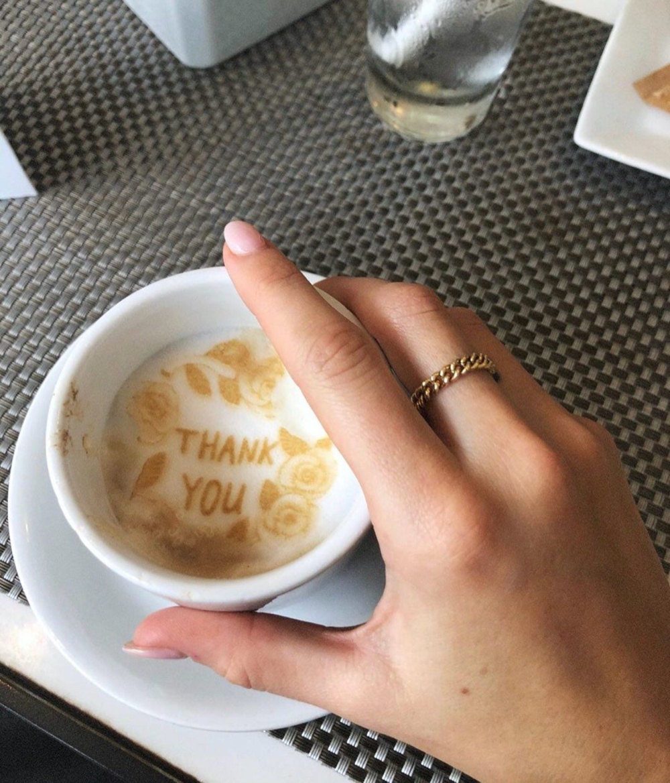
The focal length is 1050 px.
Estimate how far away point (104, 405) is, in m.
0.315
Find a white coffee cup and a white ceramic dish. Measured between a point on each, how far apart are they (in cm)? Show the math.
White coffee cup: pixel (91, 428), depth ≈ 30.7 cm
White ceramic dish: pixel (118, 607), depth ≈ 30.9 cm
Difference in the image plane ≈ 5.3 cm
Depth difference = 30.9 − 30.7 = 0.2 cm
Total distance = √(difference in the image plane² + depth difference²) = √(5.3² + 0.2²) = 5.3 cm
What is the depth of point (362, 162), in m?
0.407
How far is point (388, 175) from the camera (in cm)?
40.5
